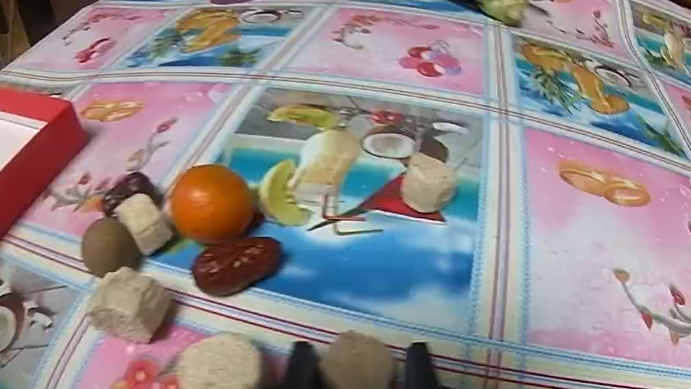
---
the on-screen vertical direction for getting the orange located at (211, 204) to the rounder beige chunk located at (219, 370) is down
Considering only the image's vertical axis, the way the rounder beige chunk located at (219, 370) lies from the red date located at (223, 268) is down.
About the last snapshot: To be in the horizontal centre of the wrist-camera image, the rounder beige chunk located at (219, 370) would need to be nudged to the right.
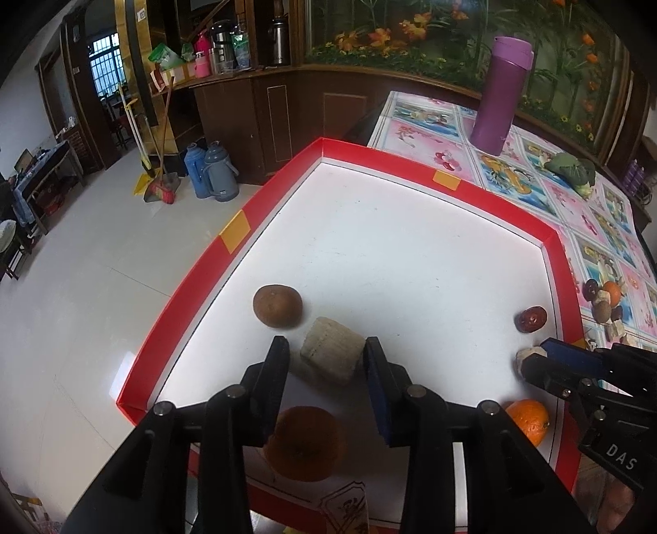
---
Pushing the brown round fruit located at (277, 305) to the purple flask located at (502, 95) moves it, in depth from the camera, farther
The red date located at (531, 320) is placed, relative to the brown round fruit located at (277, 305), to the right in this shot.
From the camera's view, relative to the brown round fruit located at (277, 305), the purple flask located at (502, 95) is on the right.
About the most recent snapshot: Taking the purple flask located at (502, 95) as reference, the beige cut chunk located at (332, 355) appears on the left side in the photo.
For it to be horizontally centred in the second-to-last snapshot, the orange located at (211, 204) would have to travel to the right.
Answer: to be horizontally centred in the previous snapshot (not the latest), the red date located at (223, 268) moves right.
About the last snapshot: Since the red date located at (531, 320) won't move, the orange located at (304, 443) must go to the right in the image to meet it.
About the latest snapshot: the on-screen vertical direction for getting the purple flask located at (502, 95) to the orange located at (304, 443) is down
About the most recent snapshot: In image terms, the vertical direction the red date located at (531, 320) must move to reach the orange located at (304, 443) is down.
